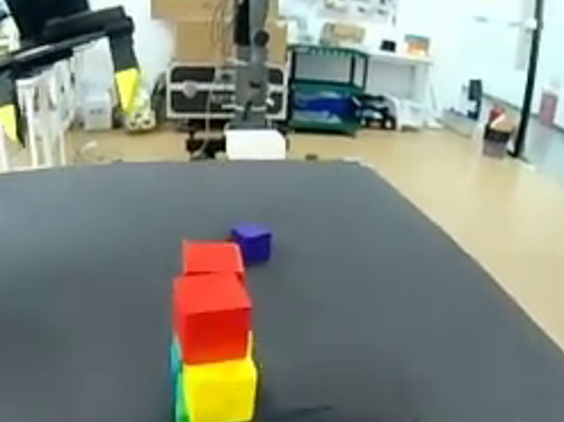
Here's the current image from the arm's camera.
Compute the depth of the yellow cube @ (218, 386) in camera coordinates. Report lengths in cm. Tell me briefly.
21.4 centimeters, roughly.

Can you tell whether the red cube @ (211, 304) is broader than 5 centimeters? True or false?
False.

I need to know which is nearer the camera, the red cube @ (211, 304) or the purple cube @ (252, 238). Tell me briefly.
Closer: the red cube

